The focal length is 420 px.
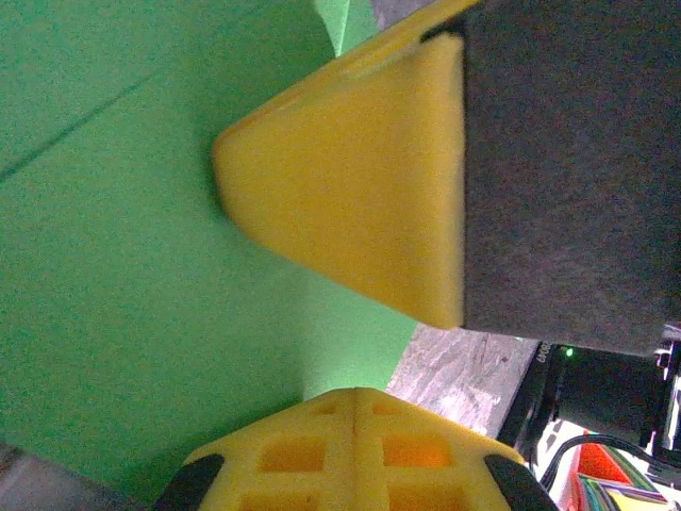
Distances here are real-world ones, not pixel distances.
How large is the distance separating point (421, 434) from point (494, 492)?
0.02m

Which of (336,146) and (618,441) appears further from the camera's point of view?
(618,441)

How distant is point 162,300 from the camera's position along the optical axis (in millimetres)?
64

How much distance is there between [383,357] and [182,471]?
71 mm

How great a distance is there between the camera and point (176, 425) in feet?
0.23

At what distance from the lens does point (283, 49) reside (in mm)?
74

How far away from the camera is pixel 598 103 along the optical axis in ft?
0.14

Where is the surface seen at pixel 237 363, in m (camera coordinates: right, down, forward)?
(-0.020, 0.020, 0.078)

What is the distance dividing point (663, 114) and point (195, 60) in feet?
0.20

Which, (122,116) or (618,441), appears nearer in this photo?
(122,116)

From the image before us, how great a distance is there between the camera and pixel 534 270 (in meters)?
0.05

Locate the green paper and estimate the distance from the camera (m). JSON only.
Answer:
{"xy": [128, 298], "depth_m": 0.060}

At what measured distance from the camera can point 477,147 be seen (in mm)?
44

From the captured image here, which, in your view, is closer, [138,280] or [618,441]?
[138,280]

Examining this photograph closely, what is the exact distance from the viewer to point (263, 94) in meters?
0.07

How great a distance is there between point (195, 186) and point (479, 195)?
1.70 inches

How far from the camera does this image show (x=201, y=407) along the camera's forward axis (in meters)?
0.07

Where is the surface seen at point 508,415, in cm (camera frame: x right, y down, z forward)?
(10.0, 9.9, 25.6)
